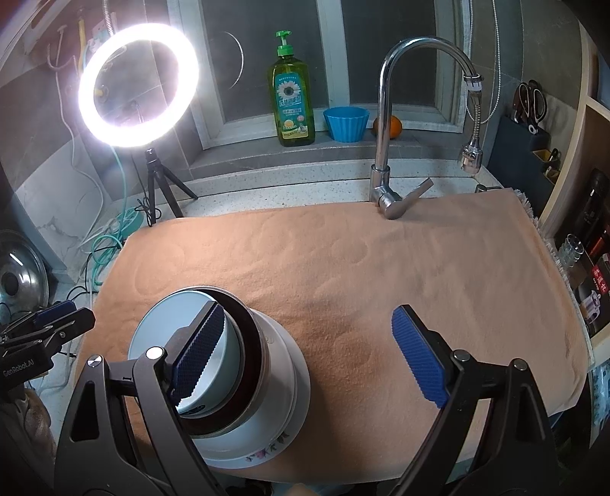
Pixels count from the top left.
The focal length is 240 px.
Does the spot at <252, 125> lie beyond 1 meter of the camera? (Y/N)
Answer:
N
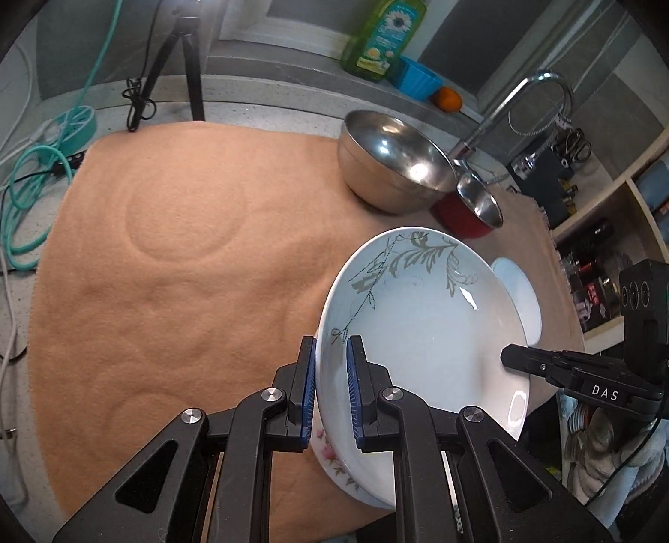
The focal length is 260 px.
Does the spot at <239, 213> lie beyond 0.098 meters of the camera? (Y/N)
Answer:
Y
